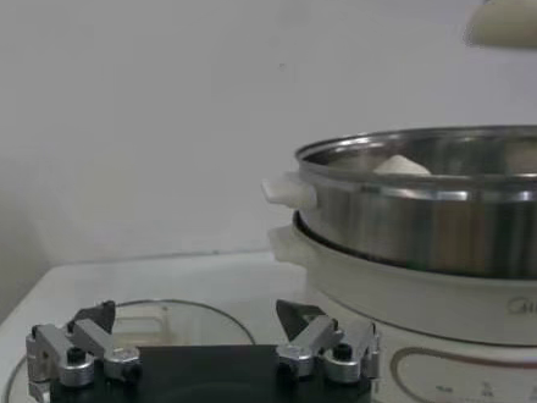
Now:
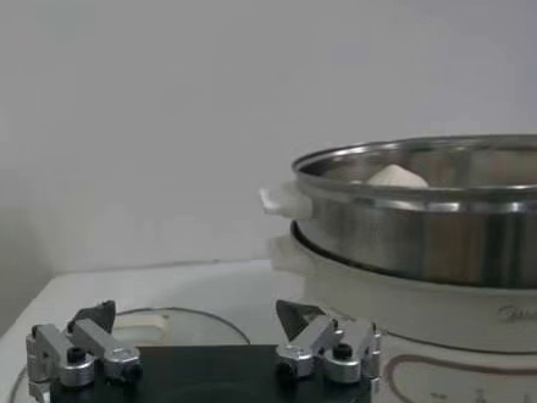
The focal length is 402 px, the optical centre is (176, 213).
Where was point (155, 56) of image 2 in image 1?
[155, 43]
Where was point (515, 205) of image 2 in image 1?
[526, 194]
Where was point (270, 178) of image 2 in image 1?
[272, 170]
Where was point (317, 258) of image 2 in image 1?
[321, 248]
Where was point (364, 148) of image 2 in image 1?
[368, 138]
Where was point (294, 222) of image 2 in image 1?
[297, 213]
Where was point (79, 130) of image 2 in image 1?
[77, 118]
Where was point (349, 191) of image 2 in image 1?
[354, 179]
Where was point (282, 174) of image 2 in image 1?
[284, 164]
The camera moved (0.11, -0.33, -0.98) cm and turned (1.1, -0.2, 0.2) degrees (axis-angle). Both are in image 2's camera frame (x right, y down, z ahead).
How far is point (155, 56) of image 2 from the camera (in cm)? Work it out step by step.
In image 1: (155, 43)
Lens distortion: small
Without the rotation = (155, 43) rotated by (-1.1, 0.2, -0.2) degrees = (156, 52)
Shift in y = 52 - 56 = -4 px, too small to triangulate
Depth ≈ 66.7 cm
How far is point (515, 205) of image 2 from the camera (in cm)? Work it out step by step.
In image 1: (526, 194)
Lens distortion: too large to triangulate
Depth ≈ 26.1 cm
